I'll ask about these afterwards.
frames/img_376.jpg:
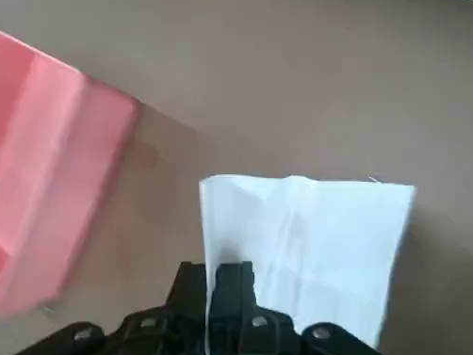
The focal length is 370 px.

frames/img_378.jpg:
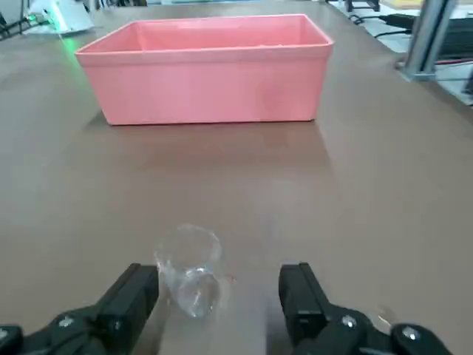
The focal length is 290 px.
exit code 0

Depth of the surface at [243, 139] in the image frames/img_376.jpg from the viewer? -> 0.414 m
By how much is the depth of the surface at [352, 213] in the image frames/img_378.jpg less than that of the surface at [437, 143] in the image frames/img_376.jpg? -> 0.073 m
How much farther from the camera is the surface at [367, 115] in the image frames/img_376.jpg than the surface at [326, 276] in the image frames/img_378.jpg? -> 0.149 m
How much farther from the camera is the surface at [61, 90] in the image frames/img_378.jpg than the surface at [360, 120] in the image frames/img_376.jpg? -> 0.185 m
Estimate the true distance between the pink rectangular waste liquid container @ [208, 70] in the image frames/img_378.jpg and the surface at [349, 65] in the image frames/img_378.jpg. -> 0.385 m
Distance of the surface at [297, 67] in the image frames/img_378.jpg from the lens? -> 0.349 m
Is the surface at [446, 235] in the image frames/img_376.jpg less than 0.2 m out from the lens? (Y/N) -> N
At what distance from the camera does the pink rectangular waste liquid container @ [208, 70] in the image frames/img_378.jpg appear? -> 0.354 m
